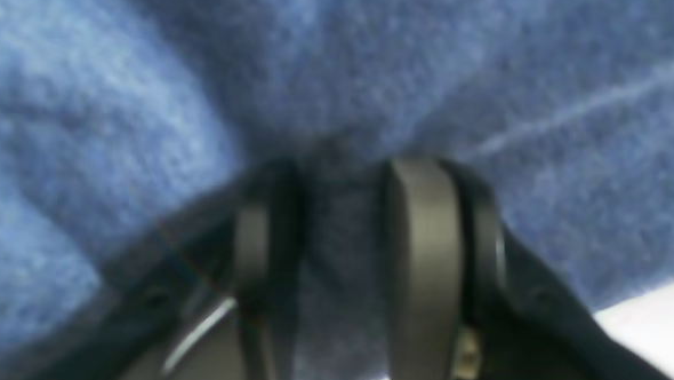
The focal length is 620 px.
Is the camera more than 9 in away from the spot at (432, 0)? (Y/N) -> N
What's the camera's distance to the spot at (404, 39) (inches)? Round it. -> 4
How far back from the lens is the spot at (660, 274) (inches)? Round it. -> 4
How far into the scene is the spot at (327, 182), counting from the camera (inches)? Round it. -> 4
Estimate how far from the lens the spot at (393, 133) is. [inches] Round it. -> 4
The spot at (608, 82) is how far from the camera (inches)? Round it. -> 4
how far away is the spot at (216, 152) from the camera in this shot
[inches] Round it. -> 4
